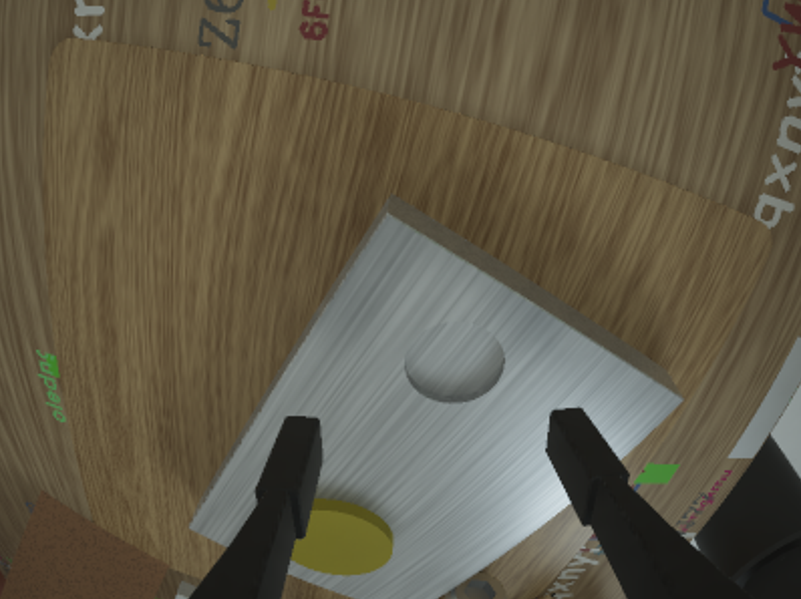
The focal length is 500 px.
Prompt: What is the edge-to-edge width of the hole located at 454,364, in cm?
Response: 3.2 centimeters.

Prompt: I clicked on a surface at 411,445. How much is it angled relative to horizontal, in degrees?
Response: 0 deg.

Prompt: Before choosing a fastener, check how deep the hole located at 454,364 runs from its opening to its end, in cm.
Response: 0.4 centimeters.

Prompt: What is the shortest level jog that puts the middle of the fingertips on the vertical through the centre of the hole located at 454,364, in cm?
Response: 0.7 centimeters.

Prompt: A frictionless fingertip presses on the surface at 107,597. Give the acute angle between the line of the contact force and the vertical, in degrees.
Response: 39 deg.

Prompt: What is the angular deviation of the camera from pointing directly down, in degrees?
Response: 28 deg.

